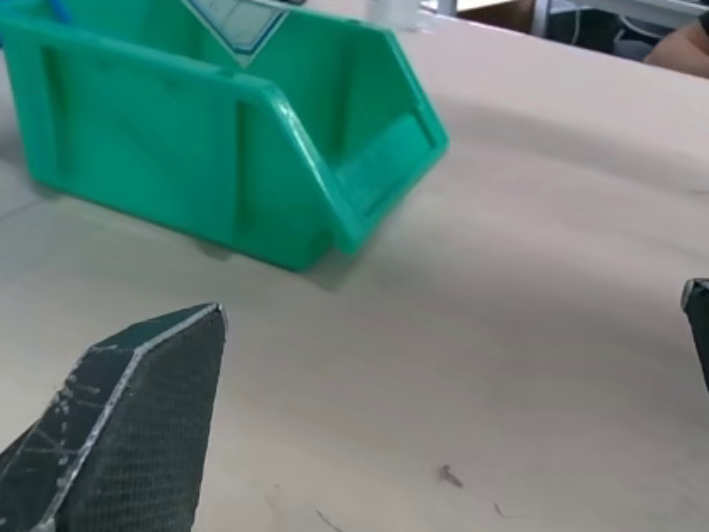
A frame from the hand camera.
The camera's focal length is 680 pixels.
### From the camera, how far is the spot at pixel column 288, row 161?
Approximately 24.3cm

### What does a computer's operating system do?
It manages the computer's hardware and lets programs run on it.

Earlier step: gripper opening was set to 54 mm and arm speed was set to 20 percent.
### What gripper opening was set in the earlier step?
54 mm

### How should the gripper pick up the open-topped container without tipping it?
Grip one of its upright walls firmly and lift it slowly while keeping it level.

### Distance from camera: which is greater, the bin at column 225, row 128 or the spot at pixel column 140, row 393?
The bin at column 225, row 128

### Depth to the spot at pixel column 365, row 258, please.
Approximately 28.7cm

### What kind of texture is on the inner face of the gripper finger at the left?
A fine grid-like texture

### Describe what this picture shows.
A green plastic bin sits on a pale tabletop, with the dark fingers of a gripper in the foreground and part of a person's arm in the background.

